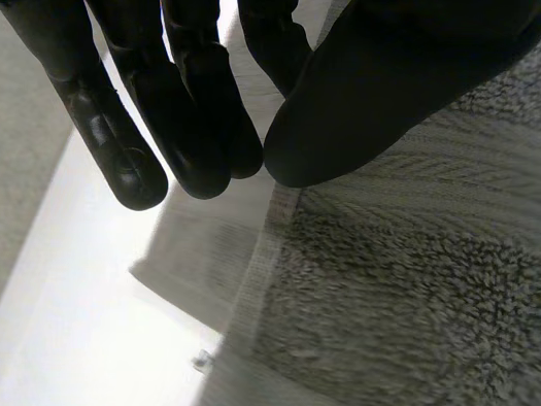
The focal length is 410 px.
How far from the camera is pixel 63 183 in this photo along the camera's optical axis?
0.587 m

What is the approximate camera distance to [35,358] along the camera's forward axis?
45.0 centimetres

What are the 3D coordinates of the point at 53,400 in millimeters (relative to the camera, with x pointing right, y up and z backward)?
(-216, -196, -387)

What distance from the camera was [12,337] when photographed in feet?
1.709

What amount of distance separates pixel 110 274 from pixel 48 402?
5.64 inches

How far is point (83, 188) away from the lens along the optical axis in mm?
527

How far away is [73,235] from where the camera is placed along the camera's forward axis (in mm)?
494

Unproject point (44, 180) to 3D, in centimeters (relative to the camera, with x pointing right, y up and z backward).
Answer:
(-36.1, 3.6, -62.6)

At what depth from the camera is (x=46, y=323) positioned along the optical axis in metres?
0.460

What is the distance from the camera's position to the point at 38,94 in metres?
0.600

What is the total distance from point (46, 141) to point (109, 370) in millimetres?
431

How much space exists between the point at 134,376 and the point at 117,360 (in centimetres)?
3.2

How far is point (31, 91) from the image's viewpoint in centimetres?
59.3

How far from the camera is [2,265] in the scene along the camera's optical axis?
0.607 m

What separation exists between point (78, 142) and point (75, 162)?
1.50 inches

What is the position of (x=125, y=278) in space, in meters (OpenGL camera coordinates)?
(-0.138, -0.072, -0.375)

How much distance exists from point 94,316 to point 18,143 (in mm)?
357
